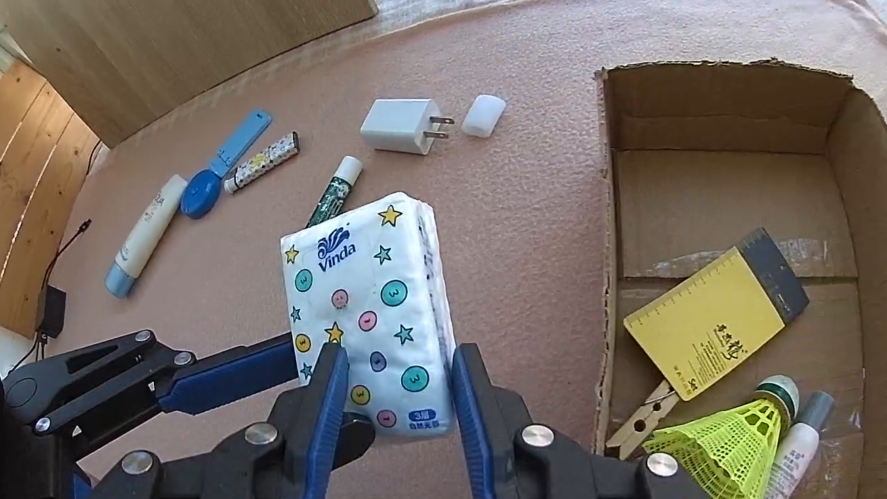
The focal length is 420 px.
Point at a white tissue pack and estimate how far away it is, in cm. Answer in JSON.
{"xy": [363, 281], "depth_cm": 12.4}
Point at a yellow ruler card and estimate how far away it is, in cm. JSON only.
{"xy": [713, 321], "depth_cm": 15.2}
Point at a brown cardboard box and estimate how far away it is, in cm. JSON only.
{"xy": [713, 152], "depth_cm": 18.7}
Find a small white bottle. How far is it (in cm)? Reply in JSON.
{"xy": [141, 241], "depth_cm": 37.0}
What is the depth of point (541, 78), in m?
0.27
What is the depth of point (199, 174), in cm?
38.5
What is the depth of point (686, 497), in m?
0.05
